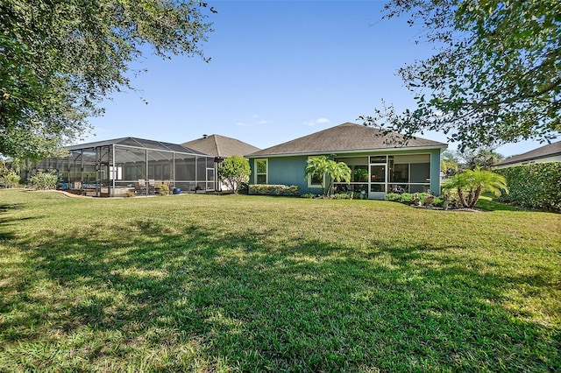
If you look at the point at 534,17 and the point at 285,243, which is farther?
the point at 285,243

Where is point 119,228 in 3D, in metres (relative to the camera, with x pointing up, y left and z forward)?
(-1.13, 4.28, 6.69)

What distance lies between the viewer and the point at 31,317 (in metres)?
2.62

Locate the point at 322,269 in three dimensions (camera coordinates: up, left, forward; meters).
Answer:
(-1.29, -0.65, 3.92)

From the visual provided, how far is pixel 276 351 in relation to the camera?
211cm

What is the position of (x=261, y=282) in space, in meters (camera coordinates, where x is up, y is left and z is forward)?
(-1.32, 0.26, 3.46)

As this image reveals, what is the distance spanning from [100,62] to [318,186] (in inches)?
539

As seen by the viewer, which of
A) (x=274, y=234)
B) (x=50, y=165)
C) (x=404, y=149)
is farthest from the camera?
(x=50, y=165)

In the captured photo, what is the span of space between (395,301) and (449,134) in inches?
121

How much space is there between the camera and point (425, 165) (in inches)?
750

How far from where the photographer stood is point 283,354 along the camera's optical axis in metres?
2.07

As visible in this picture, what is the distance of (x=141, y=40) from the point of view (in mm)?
5988

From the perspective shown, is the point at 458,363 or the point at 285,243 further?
the point at 285,243

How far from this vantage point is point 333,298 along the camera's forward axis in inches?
118

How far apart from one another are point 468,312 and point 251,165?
18.3 metres

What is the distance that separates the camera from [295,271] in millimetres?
3830

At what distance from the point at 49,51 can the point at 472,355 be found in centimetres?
710

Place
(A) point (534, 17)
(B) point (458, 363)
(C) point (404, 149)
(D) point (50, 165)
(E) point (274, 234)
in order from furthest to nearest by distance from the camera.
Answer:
(D) point (50, 165) > (C) point (404, 149) > (E) point (274, 234) > (A) point (534, 17) > (B) point (458, 363)

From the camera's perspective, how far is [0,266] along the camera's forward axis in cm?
399

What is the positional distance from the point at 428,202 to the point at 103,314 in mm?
12452

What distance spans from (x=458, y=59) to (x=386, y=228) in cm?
419

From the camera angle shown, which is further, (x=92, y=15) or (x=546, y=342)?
(x=92, y=15)

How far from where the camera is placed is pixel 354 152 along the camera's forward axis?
1589cm
